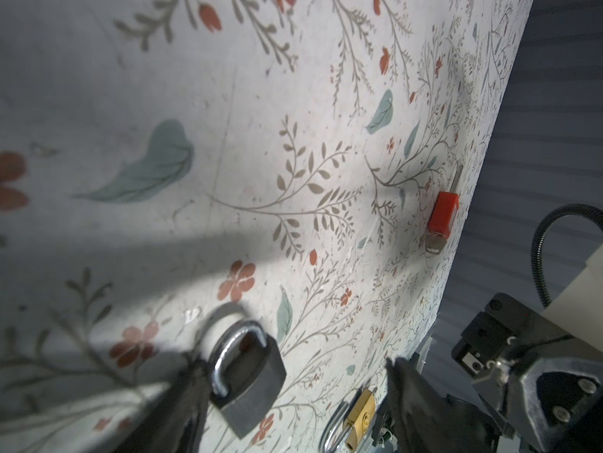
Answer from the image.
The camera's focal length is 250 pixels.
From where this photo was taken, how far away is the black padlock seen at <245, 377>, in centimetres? Along the camera's viewing axis, the black padlock seen at <245, 377> is 10.0 centimetres out.
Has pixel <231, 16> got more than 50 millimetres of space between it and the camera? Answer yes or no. Yes.
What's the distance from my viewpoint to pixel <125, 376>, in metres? In camera coordinates, pixel <125, 376> has a depth of 0.073 metres.
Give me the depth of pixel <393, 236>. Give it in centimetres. Pixel <393, 236> lies at roughly 22.9 centimetres from the camera.
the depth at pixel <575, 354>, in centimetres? Pixel <575, 354> is at a depth of 14.3 centimetres.
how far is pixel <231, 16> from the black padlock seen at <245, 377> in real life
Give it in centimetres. The black padlock seen at <245, 377> and pixel <231, 16> sit about 11.3 centimetres from each other.
